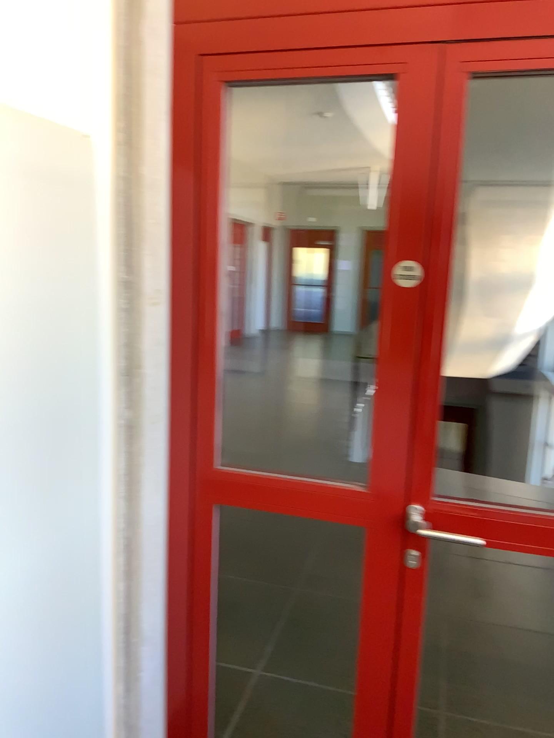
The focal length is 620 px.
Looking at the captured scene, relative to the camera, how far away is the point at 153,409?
1.58 m

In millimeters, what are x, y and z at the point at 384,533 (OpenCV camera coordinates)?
(261, 418, 1489)

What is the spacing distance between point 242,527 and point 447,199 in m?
2.84

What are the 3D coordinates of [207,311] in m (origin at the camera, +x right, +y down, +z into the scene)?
(-0.17, -0.13, 1.55)

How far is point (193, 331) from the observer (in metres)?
1.55

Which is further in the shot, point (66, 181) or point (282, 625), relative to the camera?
point (282, 625)

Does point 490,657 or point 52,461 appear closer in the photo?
point 52,461

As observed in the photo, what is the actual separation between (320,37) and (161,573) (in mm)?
1390

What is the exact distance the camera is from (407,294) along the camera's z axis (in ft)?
4.55

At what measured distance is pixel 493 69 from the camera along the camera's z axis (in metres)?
1.27

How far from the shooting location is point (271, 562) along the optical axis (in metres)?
3.36

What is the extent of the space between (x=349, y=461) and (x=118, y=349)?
138 inches

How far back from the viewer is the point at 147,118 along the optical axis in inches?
57.5

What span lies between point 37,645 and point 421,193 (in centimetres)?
134

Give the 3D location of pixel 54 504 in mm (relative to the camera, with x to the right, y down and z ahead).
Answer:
(-521, 339, 1450)

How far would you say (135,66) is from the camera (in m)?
1.43

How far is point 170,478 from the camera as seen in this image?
1.62 m

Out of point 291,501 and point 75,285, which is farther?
point 291,501

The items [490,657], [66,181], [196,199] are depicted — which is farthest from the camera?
[490,657]

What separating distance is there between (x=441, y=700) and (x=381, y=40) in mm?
2265

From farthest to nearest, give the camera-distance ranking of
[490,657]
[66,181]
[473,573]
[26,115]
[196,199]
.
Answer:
[473,573], [490,657], [196,199], [66,181], [26,115]

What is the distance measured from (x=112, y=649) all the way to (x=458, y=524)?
983 mm

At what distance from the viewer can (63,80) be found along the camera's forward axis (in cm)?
147
